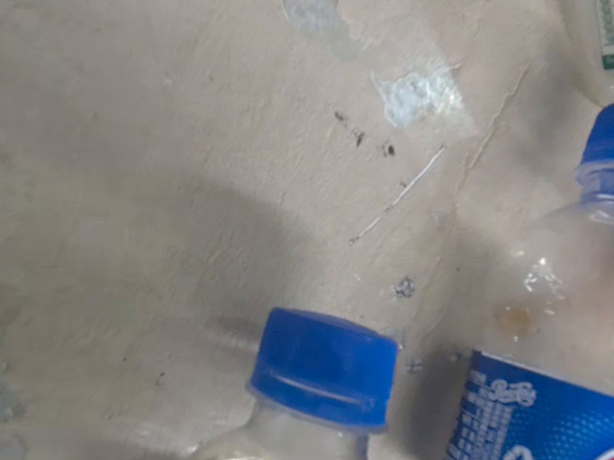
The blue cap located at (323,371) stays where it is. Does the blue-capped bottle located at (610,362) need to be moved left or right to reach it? Left.
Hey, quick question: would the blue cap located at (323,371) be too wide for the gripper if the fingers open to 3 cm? No.
